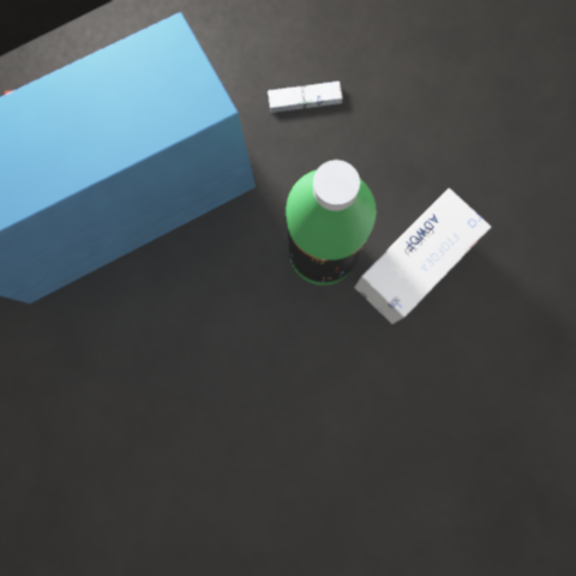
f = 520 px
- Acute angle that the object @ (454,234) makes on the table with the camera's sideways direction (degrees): 45
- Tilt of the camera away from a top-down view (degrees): 10
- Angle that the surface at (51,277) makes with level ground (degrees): 90
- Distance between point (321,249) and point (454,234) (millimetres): 149
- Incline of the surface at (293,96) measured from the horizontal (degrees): 0
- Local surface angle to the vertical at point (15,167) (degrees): 90
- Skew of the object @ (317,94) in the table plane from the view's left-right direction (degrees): 8
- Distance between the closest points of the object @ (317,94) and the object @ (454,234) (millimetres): 149
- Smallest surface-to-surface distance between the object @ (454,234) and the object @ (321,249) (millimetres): 14
